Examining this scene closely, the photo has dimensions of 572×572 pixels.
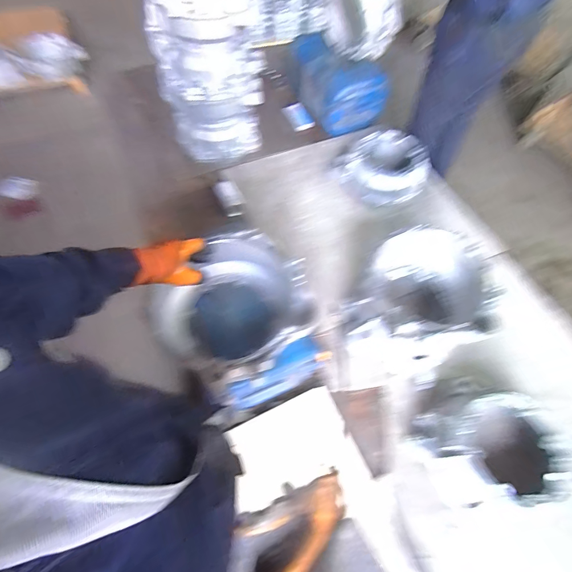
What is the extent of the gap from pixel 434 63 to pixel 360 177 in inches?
20.17

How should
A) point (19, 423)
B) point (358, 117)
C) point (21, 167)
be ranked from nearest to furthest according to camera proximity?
point (19, 423) → point (358, 117) → point (21, 167)

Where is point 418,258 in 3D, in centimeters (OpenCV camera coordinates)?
(39.0, -8.0, 98.3)

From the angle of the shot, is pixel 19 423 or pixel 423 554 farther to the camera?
pixel 423 554

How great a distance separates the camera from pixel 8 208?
5.999 feet

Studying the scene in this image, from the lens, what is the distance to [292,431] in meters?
0.862

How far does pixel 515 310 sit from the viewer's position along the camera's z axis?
42.08 inches

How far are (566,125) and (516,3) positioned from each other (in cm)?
128.9

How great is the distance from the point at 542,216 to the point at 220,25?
192.5cm

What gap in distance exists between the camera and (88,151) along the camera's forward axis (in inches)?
71.37

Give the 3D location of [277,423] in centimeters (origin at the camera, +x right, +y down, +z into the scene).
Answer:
(-2.2, 35.8, 87.2)

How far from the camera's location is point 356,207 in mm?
1260

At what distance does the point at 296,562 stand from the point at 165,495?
0.213m

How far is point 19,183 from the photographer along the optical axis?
70.92 inches

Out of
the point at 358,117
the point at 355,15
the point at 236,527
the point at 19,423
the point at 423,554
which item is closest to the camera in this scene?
the point at 19,423

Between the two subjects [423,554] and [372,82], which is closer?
[423,554]

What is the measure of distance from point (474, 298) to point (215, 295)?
2.285 ft

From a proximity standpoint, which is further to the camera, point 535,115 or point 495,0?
point 535,115

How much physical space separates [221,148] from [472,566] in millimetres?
1505

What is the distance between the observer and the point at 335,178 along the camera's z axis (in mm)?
1328

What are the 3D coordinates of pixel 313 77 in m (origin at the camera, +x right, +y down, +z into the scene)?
(0.126, -0.950, 1.520)

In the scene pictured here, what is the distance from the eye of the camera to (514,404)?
0.822 m

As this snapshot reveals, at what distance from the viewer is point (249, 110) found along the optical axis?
4.263ft
